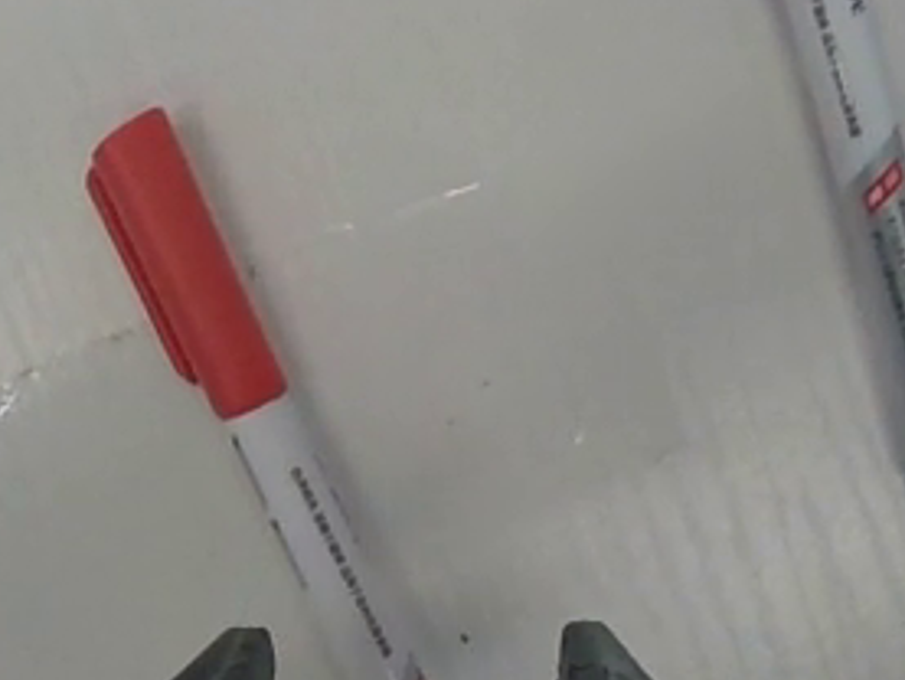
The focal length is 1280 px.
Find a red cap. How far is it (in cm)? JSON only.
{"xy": [138, 181], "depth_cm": 16.7}
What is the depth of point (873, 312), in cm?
18.8
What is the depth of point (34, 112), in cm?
17.3
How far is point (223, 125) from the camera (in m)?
0.176
